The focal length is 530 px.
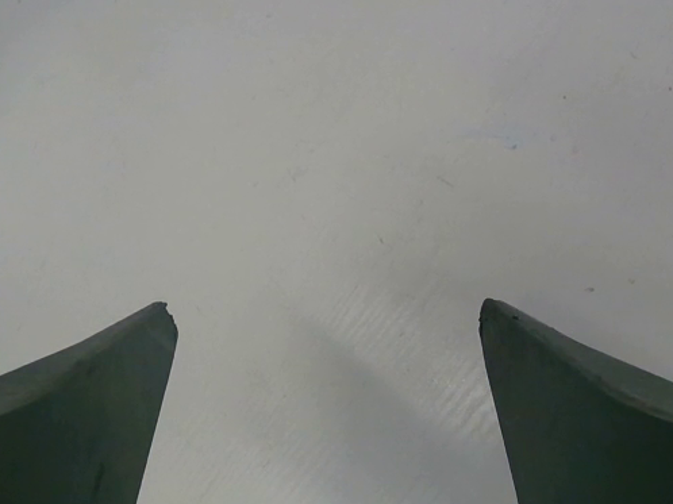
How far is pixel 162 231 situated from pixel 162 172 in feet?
0.14

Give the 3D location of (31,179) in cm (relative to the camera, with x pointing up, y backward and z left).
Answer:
(5.3, -37.9, 22.2)

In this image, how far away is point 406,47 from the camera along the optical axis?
0.30 meters

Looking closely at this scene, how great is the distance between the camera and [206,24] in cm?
36.1

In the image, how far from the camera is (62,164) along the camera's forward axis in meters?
0.37

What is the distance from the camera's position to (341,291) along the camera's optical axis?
0.881 ft

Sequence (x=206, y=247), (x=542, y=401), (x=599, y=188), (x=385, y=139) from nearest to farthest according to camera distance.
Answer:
(x=542, y=401) < (x=599, y=188) < (x=385, y=139) < (x=206, y=247)

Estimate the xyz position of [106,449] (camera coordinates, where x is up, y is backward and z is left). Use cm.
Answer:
(-4.0, -10.5, 4.6)

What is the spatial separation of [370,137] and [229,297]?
11.8cm

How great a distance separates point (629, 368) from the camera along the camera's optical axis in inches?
3.78

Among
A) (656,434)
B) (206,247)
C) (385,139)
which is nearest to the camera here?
(656,434)

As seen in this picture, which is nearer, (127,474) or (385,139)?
(127,474)

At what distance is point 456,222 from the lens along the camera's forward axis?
0.846 feet

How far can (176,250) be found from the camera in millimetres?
313

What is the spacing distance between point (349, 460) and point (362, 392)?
3.1cm

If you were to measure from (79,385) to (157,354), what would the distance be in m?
0.04

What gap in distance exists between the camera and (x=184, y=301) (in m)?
0.30

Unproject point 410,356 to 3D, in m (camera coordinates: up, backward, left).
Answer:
(-0.049, -0.247, -0.034)

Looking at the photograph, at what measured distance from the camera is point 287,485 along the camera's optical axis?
0.25 m

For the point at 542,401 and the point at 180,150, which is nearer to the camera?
the point at 542,401

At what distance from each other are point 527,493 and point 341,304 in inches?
6.23

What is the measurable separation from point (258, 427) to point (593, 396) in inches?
8.09

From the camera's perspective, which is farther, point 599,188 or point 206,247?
point 206,247
